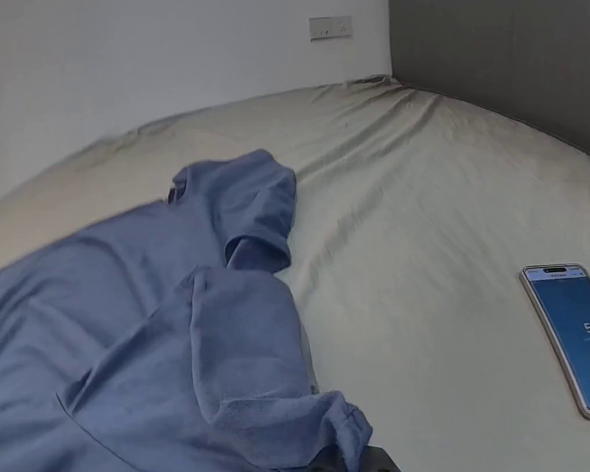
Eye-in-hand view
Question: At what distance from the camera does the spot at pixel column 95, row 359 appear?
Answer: 9.7 in

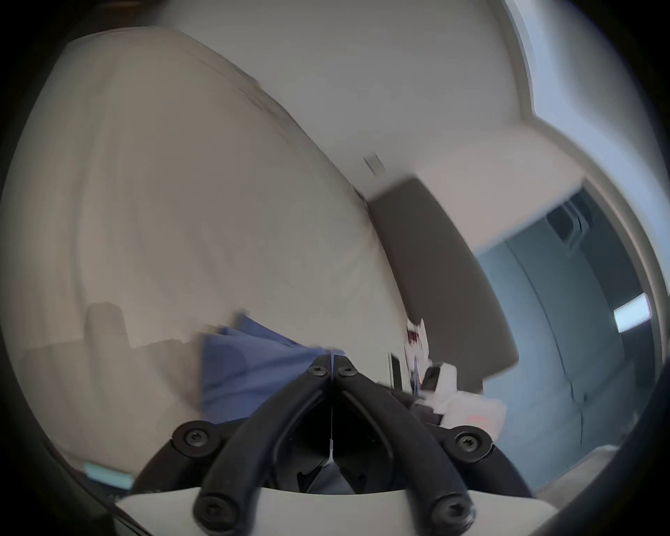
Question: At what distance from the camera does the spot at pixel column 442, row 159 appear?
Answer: 54.3 in

